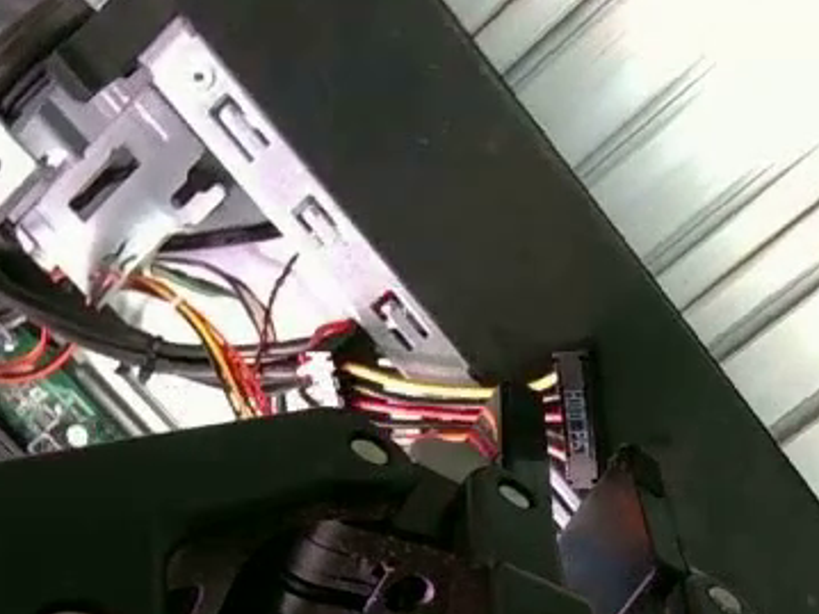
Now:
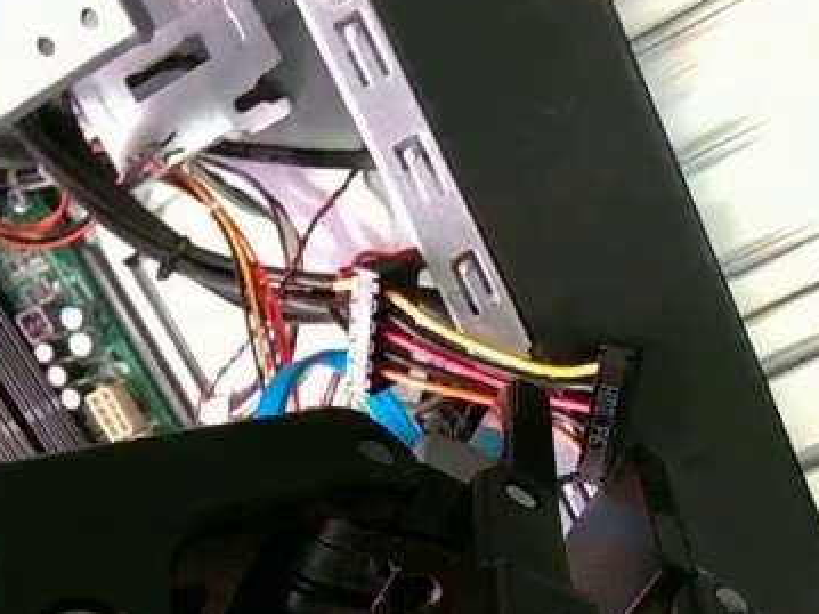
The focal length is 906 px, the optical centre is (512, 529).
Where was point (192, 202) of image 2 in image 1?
[157, 302]
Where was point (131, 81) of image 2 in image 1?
[74, 204]
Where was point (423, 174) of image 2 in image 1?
[326, 230]
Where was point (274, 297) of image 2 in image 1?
[251, 373]
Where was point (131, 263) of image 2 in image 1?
[122, 372]
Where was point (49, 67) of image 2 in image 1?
out of view
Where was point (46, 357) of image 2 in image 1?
hidden
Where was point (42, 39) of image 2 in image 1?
out of view
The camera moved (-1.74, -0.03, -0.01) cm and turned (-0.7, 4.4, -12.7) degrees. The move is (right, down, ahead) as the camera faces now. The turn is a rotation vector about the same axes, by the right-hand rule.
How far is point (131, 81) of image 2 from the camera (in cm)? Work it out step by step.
In image 1: (74, 204)
Lens distortion: small
Without the rotation = (74, 204) rotated by (0.7, -4.4, 12.7) degrees = (71, 79)
Parallax in x = 71 − 131 = -60 px
Pixels from centre = 71 − 512 = -441 px
Depth = (focal length × move right − pixels from centre × move ahead) / parallax = (906 × (-1.74) − (-441) × (-0.01)) / (-60) = (-1576.44 − 4.41) / (-60) = -1580.85 / (-60) = 26.3 cm
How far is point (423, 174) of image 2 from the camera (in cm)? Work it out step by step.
In image 1: (326, 230)
Lens distortion: small
Without the rotation = (326, 230) rotated by (0.7, -4.4, 12.7) degrees = (325, 171)
Parallax in x = 325 − 423 = -98 px
Pixels from centre = 325 − 512 = -187 px
Depth = (focal length × move right − pixels from centre × move ahead) / parallax = (906 × (-1.74) − (-187) × (-0.01)) / (-98) = (-1576.44 − 1.87) / (-98) = -1578.31 / (-98) = 16.1 cm
